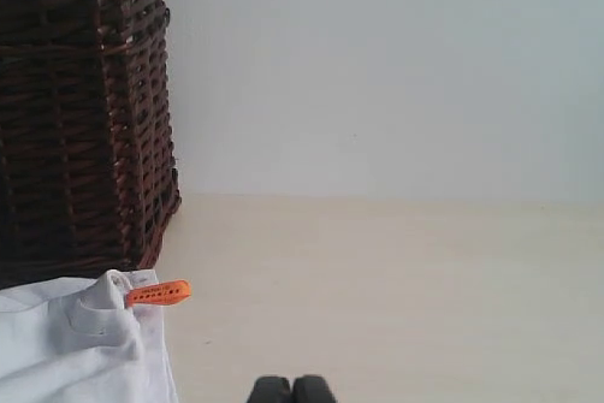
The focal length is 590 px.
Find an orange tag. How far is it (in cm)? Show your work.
Location: (159, 294)
Edge pixels: (125, 299), (190, 290)
Size in pixels = sqrt((190 - 125)**2 + (299 - 290)**2) = 66 px
True size ~ 5.1 cm
Depth = focal length * true size / size in pixels = 590 * 5.1 / 66 = 45.6 cm
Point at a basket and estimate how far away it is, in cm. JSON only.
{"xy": [31, 123], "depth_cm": 43.7}
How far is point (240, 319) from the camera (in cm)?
48.7
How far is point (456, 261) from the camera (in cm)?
59.3
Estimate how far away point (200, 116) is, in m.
0.671
